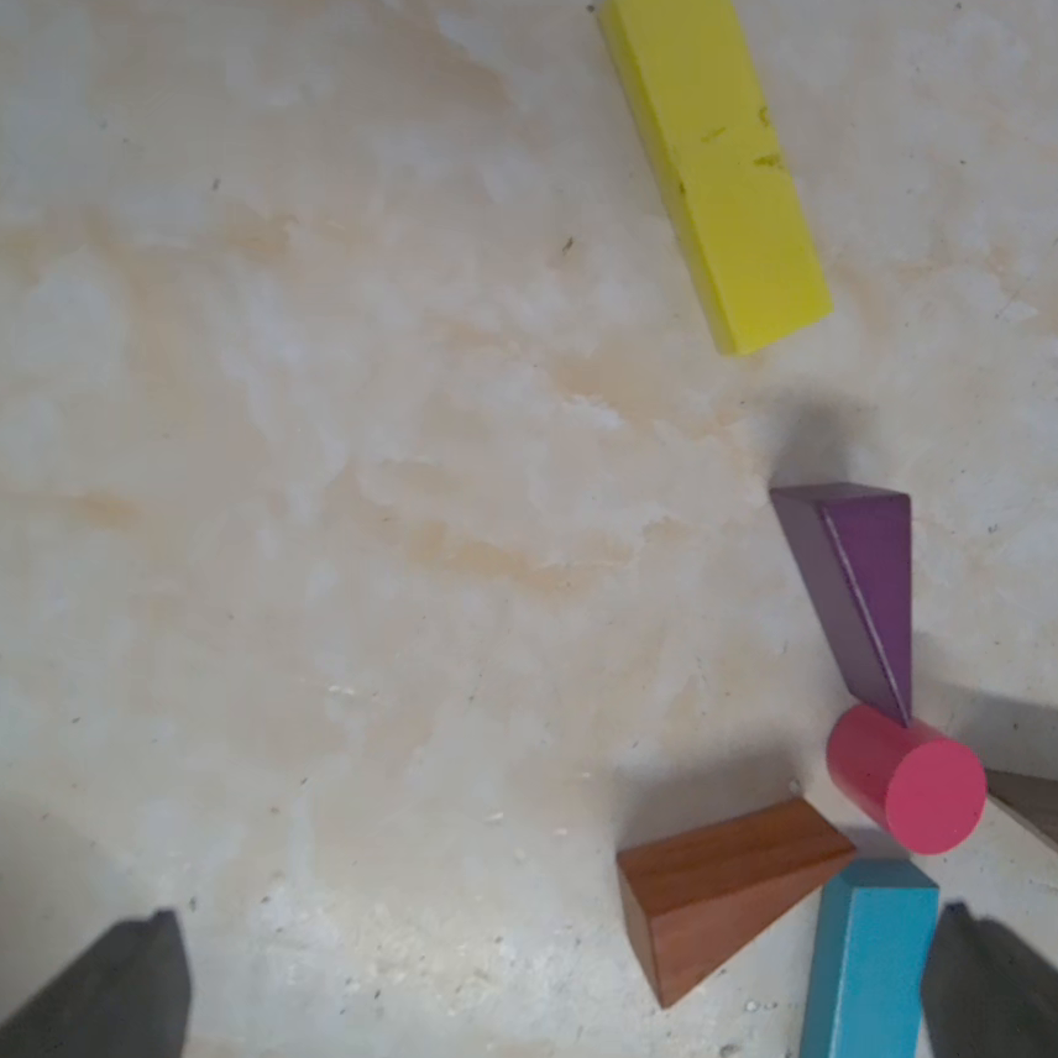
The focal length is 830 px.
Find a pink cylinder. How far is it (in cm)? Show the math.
Pixel: (911, 774)
Edge pixels: (870, 815), (943, 734)
Size in pixels = √((943 − 870)² + (815 − 734)²) = 109 px
Physical size ≈ 2.7 cm
Distance = focal length × physical size / size in pixels = 830 × 2.7 / 109 = 20.6 cm
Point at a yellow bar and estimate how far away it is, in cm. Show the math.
Pixel: (671, 26)
Edge pixels: (656, 175), (776, 135)
Size in pixels = √((776 − 656)² + (175 − 135)²) = 126 px
Physical size ≈ 3.2 cm
Distance = focal length × physical size / size in pixels = 830 × 3.2 / 126 = 21.1 cm
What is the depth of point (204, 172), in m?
0.197
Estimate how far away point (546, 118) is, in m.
0.212
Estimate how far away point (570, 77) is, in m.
0.212
